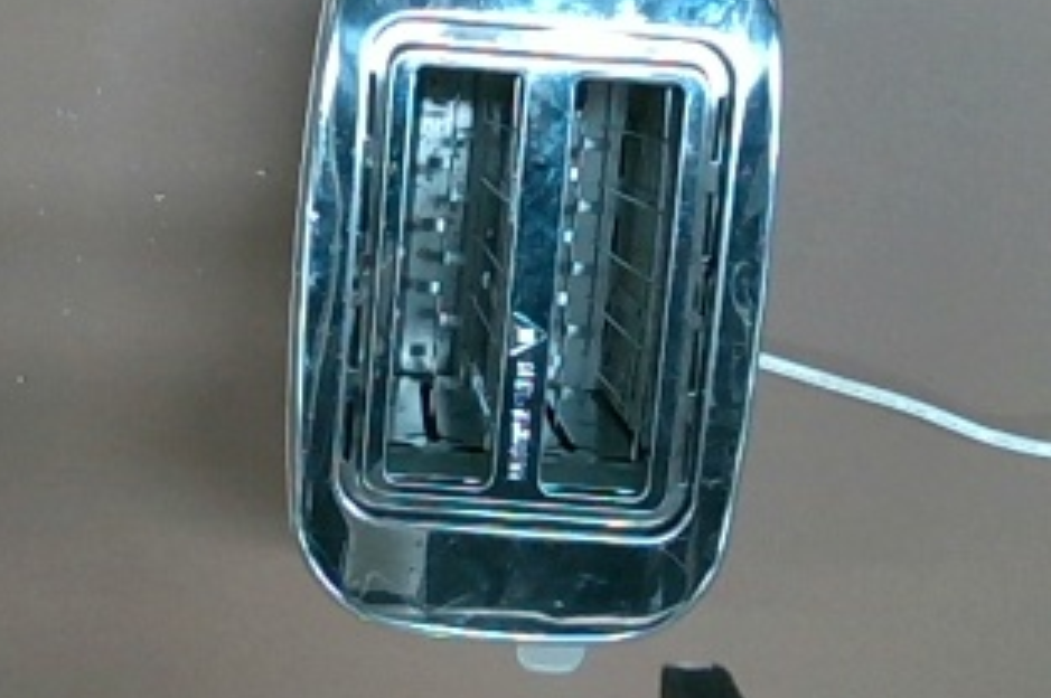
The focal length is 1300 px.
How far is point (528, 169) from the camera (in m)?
0.425
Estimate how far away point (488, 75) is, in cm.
42.6
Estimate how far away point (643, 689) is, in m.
0.630
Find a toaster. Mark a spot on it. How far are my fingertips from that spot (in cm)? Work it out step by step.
Where the fingertips would meet: pixel (278, 692), depth ~ 16.4 cm
Toaster: pixel (532, 290), depth ~ 42.8 cm
Forward = object depth - fingertip depth = 42.8 - 16.4 = 26.4 cm
Right of the fingertips ~ 6.6 cm
Down from the fingertips ~ -3.7 cm
Total distance = sqrt(forward**2 + right**2 + down**2) = sqrt(26.4**2 + 6.6**2 + (-3.7)**2) = 27.5 cm
